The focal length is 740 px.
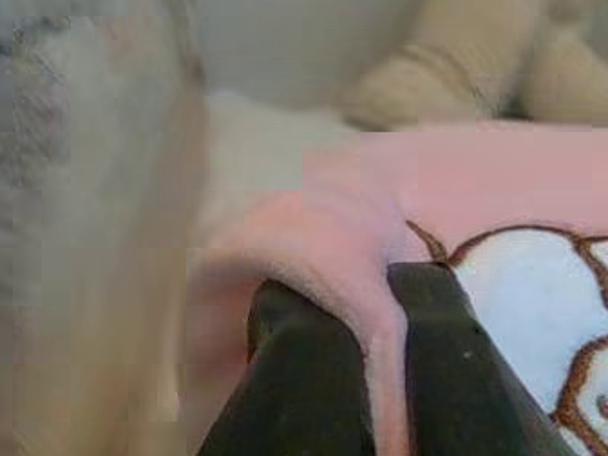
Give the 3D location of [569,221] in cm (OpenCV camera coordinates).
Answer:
(4.5, -0.1, 12.4)

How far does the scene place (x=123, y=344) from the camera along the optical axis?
53.5 centimetres

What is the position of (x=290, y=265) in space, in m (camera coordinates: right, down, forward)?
(-0.002, 0.004, 0.086)

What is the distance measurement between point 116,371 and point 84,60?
8.93 inches

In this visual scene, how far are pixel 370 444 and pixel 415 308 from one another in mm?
18

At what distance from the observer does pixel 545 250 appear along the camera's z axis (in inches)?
4.65

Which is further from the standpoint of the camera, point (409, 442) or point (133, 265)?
point (133, 265)

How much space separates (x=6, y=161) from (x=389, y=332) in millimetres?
340

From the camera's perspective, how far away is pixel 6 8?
41.0cm

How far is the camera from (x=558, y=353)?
0.108 meters

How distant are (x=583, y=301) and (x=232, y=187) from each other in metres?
0.775

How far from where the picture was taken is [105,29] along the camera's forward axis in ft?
2.068

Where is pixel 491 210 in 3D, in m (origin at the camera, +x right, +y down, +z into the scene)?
(0.032, -0.003, 0.126)

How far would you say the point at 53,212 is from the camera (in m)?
0.431

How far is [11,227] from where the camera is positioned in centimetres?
36.8

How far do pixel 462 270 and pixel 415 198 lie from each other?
15 mm

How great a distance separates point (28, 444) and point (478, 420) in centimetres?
33.1

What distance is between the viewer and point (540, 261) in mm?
116

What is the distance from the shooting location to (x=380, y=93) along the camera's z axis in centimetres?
111.1
